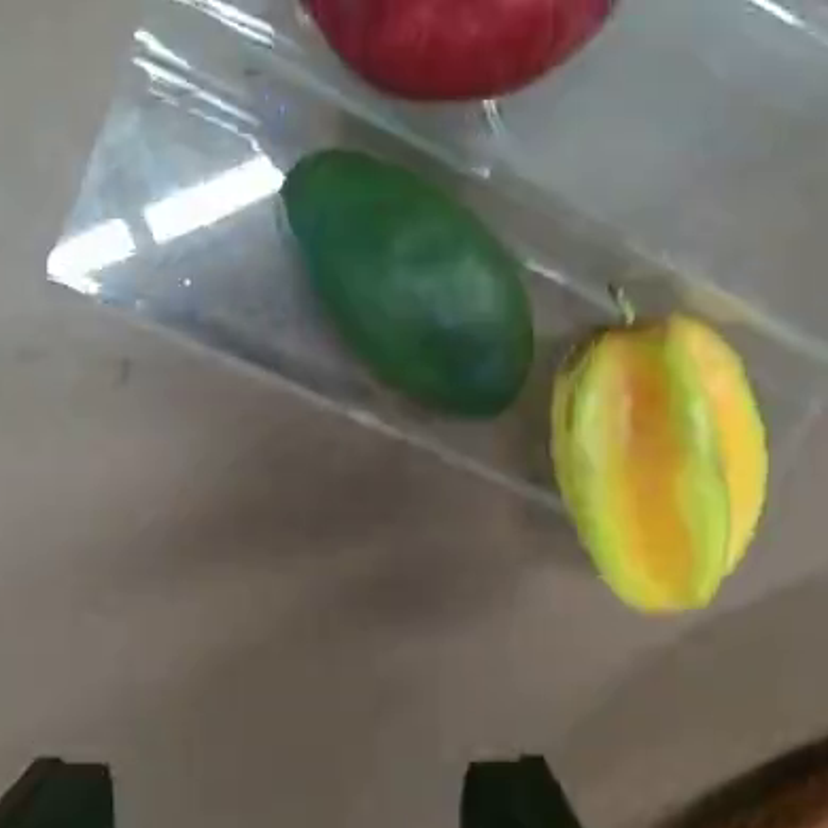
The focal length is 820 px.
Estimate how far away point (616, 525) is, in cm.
27.0
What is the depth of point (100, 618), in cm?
34.2
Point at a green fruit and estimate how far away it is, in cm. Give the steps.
Location: (421, 294)
Edge pixels: (301, 161), (515, 393)
Apparent size = √((515 − 301)² + (393 − 161)²) = 316 px
Actual size ≈ 9.6 cm
Distance = focal length × actual size ÷ apparent size = 820 × 9.6 ÷ 316 = 24.9 cm
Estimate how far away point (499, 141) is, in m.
0.307
